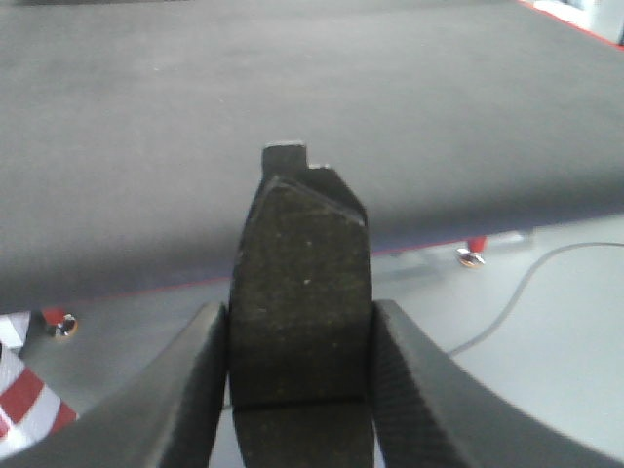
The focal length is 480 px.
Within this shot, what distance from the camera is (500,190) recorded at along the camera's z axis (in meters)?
0.577

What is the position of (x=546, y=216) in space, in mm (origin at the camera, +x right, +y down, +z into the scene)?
(297, 5, 581)

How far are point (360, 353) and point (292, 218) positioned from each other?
36 millimetres

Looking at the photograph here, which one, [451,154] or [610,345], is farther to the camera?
[610,345]

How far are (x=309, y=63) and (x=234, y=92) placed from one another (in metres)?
0.167

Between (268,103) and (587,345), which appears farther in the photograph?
(587,345)

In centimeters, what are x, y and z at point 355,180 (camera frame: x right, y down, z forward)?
(6.7, -3.8, 57.5)

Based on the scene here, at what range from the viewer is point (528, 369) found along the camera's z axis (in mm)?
1353

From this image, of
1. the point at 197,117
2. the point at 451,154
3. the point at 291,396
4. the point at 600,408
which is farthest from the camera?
the point at 600,408

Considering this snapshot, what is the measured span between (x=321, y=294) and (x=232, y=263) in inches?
16.20

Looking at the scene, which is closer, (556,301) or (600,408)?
(600,408)

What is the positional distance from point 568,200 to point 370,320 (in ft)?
1.845

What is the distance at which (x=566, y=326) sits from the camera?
1.465 metres

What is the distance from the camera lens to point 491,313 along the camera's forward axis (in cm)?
149.8

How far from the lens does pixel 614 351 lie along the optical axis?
1.398m

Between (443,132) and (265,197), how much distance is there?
59.9 cm

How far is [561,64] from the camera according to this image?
2.771 ft

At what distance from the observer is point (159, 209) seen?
1.753ft

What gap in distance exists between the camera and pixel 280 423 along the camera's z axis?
4.48 inches

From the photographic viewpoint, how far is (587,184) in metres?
0.589

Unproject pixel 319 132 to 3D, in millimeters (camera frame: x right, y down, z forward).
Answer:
(27, -112, 661)

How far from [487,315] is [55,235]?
1.330 m

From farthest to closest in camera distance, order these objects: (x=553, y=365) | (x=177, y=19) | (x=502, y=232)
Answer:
(x=553, y=365)
(x=177, y=19)
(x=502, y=232)
